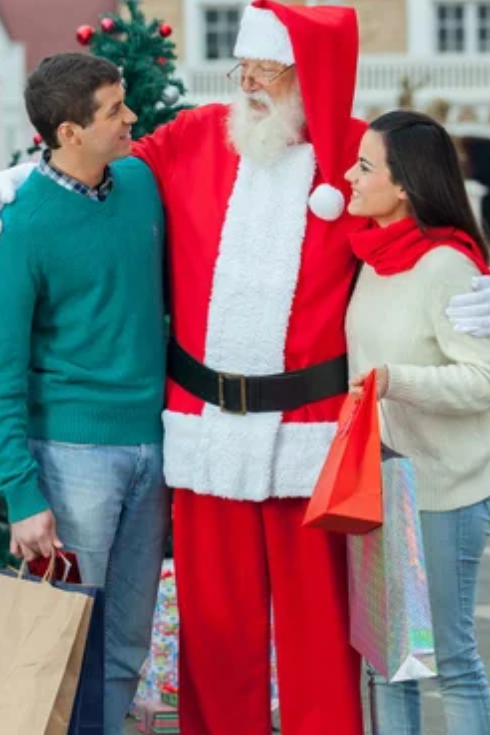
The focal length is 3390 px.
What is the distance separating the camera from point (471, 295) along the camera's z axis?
707cm

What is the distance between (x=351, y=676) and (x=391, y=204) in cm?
103

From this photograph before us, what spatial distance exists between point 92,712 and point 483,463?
98 cm

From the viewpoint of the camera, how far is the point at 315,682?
737 cm

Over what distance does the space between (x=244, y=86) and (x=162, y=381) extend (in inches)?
26.7

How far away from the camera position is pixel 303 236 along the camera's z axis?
7444 mm

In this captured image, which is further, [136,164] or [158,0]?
[158,0]

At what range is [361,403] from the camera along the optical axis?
6927mm

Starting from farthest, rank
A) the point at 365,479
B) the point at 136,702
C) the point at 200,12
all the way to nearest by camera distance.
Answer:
the point at 200,12
the point at 136,702
the point at 365,479

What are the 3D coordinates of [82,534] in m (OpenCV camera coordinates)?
(-0.35, 0.36, 7.31)

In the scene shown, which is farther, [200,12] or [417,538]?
[200,12]

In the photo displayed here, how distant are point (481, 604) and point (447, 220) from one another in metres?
5.17

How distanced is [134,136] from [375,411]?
3.28m

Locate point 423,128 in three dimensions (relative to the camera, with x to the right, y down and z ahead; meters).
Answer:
(0.38, -0.51, 7.24)

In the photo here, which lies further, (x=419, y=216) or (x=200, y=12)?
(x=200, y=12)

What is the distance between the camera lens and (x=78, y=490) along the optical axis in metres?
7.31

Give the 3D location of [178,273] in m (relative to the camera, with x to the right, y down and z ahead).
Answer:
(-0.15, -0.21, 7.59)

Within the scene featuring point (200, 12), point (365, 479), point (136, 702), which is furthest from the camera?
point (200, 12)

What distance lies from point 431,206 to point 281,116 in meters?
0.47

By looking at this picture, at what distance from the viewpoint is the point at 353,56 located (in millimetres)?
7549

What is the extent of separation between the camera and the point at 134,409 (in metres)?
7.42

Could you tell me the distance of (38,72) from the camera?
24.3 ft

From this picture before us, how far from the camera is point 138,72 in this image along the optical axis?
9.95m
